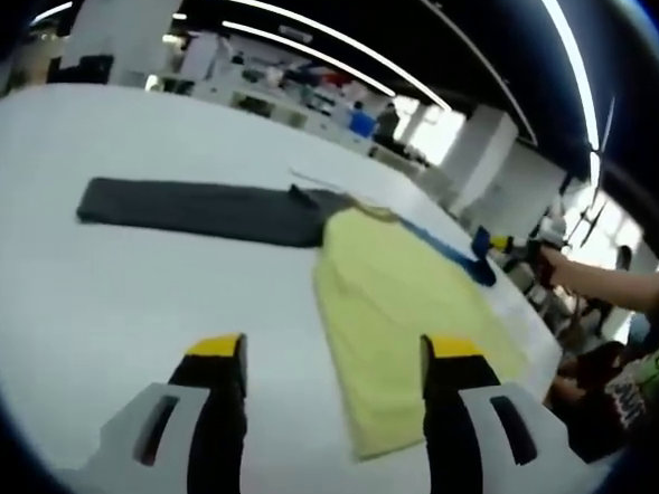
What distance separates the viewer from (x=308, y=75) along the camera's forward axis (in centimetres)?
491.3

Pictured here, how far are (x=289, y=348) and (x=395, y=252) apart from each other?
261mm

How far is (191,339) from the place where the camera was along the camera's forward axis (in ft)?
0.441

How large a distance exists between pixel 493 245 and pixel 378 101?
276.33 inches

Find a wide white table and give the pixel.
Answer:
[97,311]

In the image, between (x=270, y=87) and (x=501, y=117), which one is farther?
(x=270, y=87)

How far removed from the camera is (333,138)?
7.336 feet

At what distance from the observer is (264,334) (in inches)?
6.58

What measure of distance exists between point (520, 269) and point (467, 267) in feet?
5.695

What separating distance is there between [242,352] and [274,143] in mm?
611

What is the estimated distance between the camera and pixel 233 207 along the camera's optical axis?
0.911 feet

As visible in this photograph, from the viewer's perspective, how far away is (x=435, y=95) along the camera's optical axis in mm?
4447

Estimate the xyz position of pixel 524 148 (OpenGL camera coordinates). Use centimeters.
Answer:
(403.5, 199.3, -336.1)

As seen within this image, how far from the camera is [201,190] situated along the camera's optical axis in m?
0.275

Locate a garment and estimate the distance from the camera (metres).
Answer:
[413, 298], 0.293 metres

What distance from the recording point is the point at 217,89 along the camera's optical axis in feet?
5.228

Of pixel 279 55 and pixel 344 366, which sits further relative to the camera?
pixel 279 55

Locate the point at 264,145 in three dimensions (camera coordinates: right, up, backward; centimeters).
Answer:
(-16.3, 25.2, -54.2)

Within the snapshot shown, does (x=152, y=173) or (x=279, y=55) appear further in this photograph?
(x=279, y=55)
